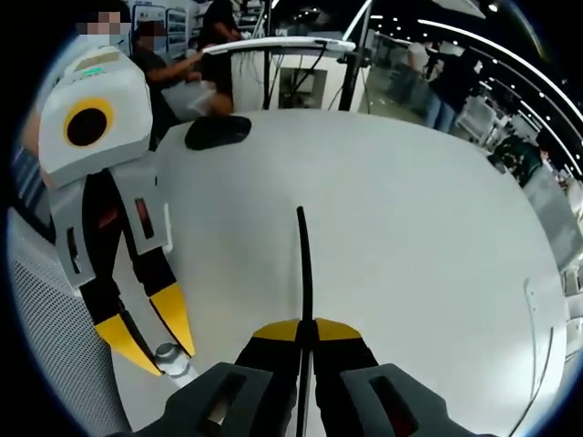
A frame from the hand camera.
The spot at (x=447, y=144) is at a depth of 14 inches.
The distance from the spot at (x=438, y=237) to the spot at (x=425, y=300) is 3 inches.
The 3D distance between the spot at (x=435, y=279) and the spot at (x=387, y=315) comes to 3 inches.
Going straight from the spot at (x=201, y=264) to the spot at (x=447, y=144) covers 22 inches.
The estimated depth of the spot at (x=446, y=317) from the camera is 5 inches.
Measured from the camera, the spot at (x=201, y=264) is 6 inches away.
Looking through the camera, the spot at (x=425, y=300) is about 6 inches away.
